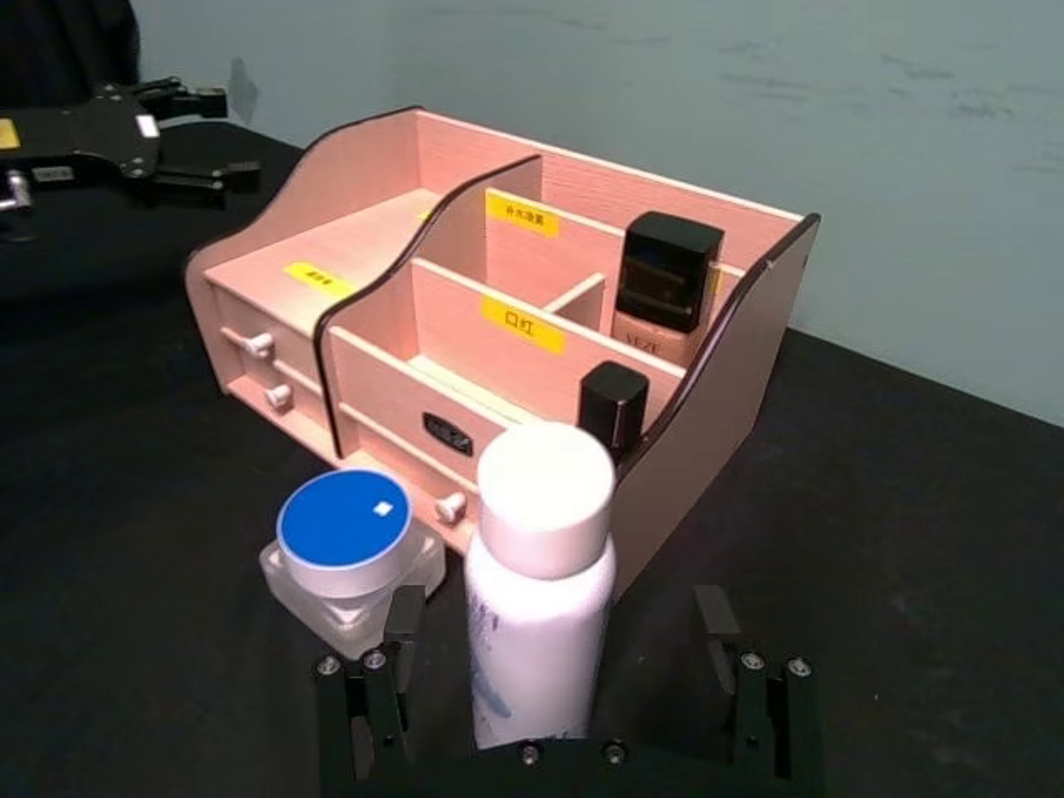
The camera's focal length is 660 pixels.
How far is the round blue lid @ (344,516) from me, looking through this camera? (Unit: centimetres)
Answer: ~26.5 cm
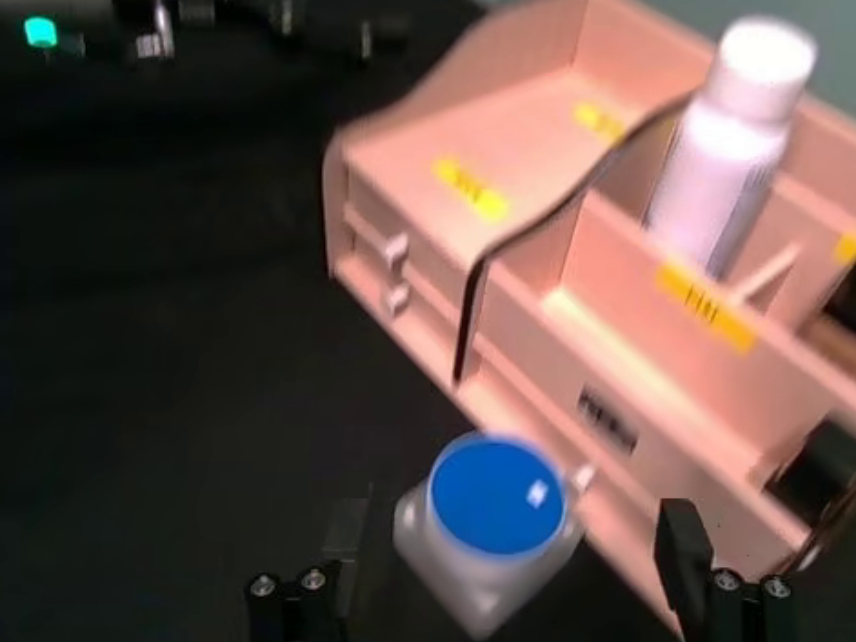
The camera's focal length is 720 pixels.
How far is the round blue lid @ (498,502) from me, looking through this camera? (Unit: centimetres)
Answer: ~27.0 cm
